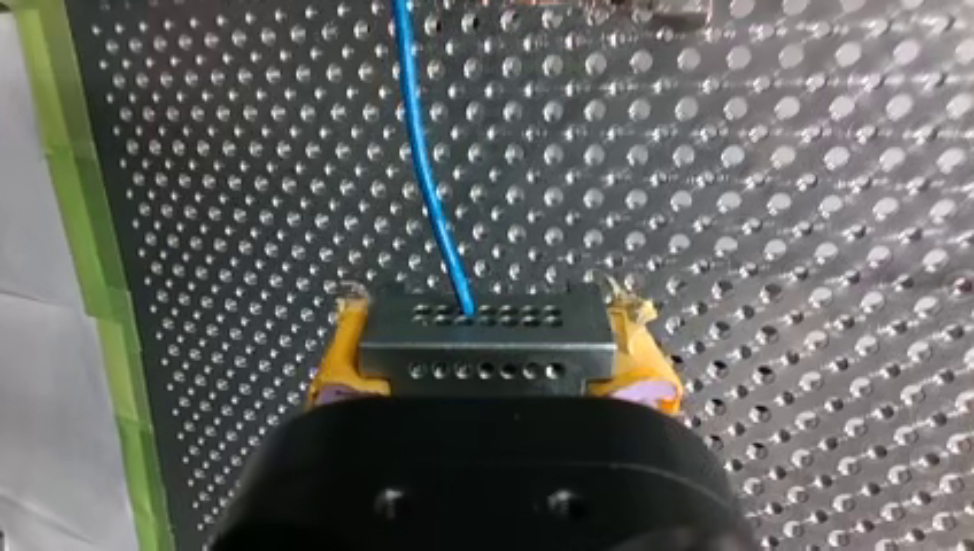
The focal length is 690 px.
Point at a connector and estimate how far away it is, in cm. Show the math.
Position in the image: (483, 350)
Edge pixels: (359, 339), (614, 339)
Span in pixels = 614 - 359 = 255 px
True span ≈ 4.6 cm
Distance = focal length × true span / span in pixels = 690 × 4.6 / 255 = 12.4 cm
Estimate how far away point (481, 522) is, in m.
0.073
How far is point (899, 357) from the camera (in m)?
0.292
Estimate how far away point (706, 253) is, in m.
0.311
